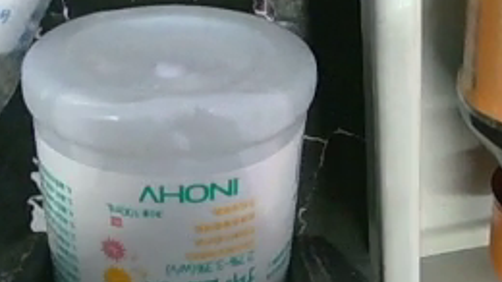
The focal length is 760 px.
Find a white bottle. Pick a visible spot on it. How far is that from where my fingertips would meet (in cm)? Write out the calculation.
Where the fingertips would meet: at (176, 249), depth: about 14.9 cm
White bottle: at (170, 107), depth: about 10.3 cm
Forward = object depth - fingertip depth = 10.3 - 14.9 = -4.6 cm
Right of the fingertips: about 0.2 cm
Down from the fingertips: about -2.4 cm
Distance = sqrt(forward^2 + right^2 + down^2) = sqrt((-4.6)^2 + 0.2^2 + (-2.4)^2) = 5.2 cm
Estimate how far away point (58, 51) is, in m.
0.11
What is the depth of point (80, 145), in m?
0.11
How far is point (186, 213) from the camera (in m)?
0.11
